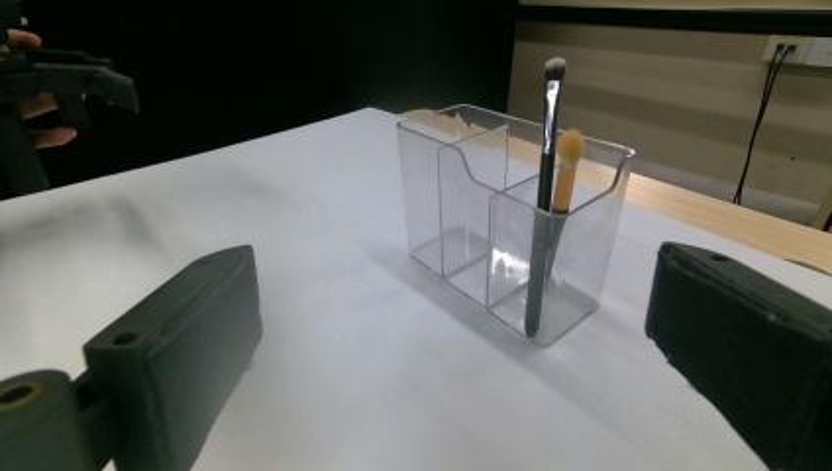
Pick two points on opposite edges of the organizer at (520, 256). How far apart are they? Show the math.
True span ≈ 12.9 cm
Opposite edges: (404, 198), (609, 253)
Span in pixels = √((609 − 404)² + (253 − 198)²) = 212 px
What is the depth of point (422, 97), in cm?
120.6
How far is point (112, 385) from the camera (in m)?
0.05
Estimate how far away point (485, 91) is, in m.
1.34
